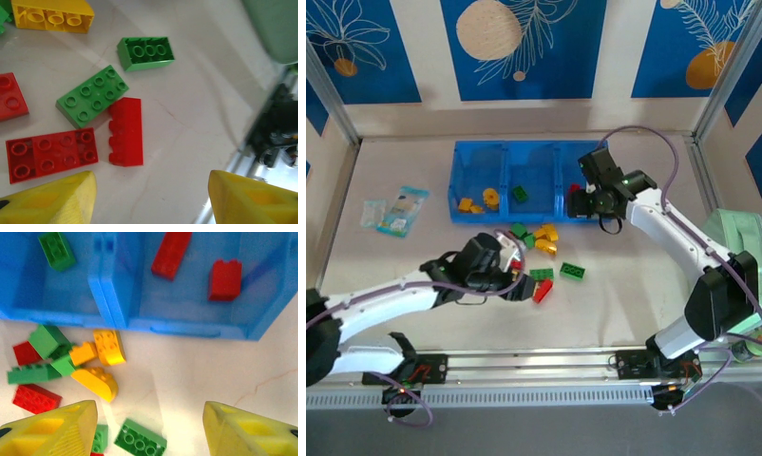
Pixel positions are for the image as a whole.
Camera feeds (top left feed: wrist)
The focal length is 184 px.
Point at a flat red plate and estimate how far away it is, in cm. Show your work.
Location: (51, 154)
Opposite edges: (48, 134), (54, 173)
Size in the image = sqrt((54 - 48)^2 + (173 - 134)^2) = 39 px
True size ≈ 3.0 cm
Depth = focal length * true size / size in the image = 184 * 3.0 / 39 = 14.2 cm
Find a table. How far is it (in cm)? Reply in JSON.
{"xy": [195, 107], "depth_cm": 25.9}
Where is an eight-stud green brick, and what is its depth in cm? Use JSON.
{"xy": [92, 95], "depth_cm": 16.8}
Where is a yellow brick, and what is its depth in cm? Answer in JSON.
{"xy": [53, 16], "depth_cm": 16.6}
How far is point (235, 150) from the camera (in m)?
0.28
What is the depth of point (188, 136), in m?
0.24
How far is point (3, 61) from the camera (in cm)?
15.4
